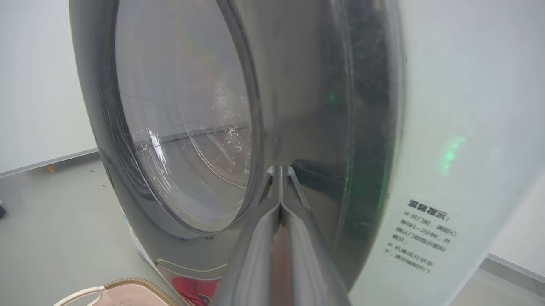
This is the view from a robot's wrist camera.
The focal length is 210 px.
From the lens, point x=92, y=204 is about 80.2 cm away.
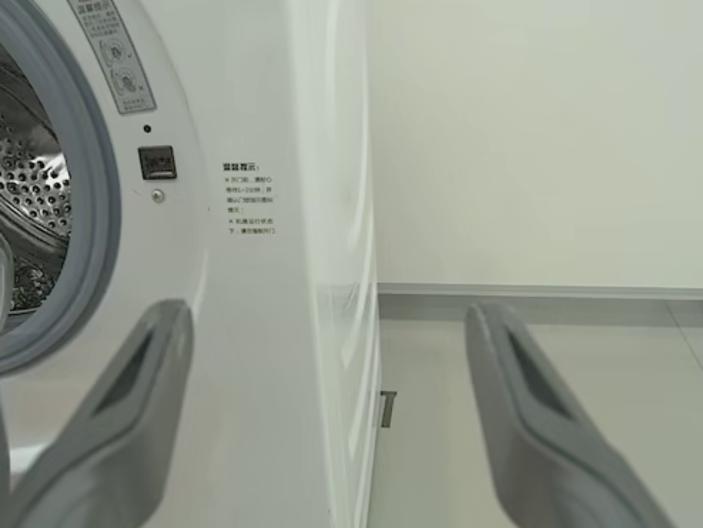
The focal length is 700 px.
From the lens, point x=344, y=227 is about 54.5 cm away.
